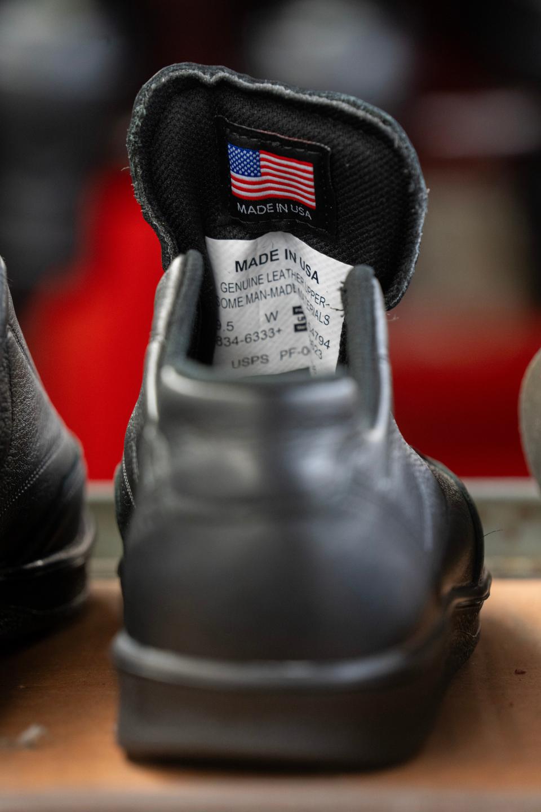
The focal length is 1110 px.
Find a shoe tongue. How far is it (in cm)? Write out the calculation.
Pixel: (274, 202)
Edges: (145, 85), (393, 304)
Size in pixels = √((393 - 145)² + (304 - 85)²) = 331 px
True size ≈ 10.4 cm
Depth = focal length × true size / size in pixels = 1110 × 10.4 / 331 = 34.9 cm
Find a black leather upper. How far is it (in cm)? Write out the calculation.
Pixel: (282, 502)
Edges: (146, 382), (428, 625)
Size in pixels = √((428 - 146)² + (625 - 382)²) = 372 px
True size ≈ 9.1 cm
Depth = focal length × true size / size in pixels = 1110 × 9.1 / 372 = 27.2 cm
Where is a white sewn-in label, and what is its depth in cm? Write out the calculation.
Pixel: (276, 304)
Edges: (244, 239), (314, 374)
Size in pixels = √((314 - 244)² + (374 - 239)²) = 152 px
True size ≈ 4.9 cm
Depth = focal length × true size / size in pixels = 1110 × 4.9 / 152 = 35.8 cm
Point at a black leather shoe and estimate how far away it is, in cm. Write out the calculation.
Pixel: (280, 440)
Edges: (260, 84), (299, 762)
Size in pixels = √((299 - 260)² + (762 - 84)²) = 679 px
True size ≈ 17.1 cm
Depth = focal length × true size / size in pixels = 1110 × 17.1 / 679 = 28.0 cm
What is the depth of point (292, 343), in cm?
36.1
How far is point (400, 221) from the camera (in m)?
0.34
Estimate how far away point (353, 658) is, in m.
0.27
